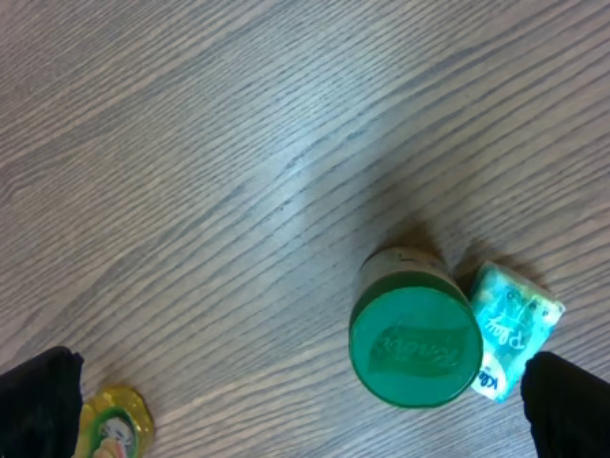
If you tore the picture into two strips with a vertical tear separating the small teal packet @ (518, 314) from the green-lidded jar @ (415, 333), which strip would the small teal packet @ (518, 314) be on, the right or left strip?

right

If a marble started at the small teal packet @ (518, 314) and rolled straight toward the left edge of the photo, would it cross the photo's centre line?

yes

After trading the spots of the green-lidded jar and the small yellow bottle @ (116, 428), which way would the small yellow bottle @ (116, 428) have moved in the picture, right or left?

right

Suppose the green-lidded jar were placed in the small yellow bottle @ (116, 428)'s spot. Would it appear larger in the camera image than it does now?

no

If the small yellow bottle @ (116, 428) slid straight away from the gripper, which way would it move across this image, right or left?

left

